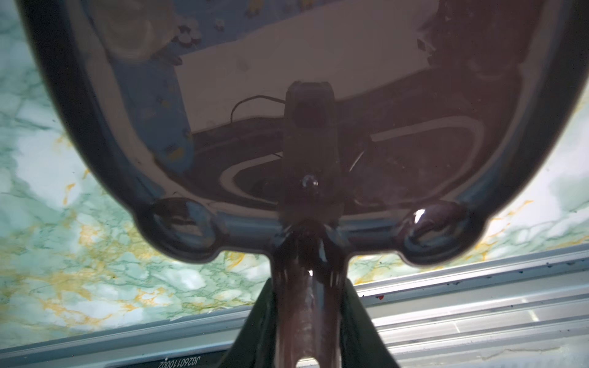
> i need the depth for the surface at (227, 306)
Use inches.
Roughly 6.6 inches.
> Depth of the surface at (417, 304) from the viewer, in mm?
It's about 178 millimeters away.
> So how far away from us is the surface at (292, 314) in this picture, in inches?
That's 2.8 inches.
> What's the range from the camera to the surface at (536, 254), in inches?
I'd estimate 6.6 inches.
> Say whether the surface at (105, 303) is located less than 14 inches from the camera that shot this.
yes
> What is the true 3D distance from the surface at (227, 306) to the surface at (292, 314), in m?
My estimate is 0.128 meters.
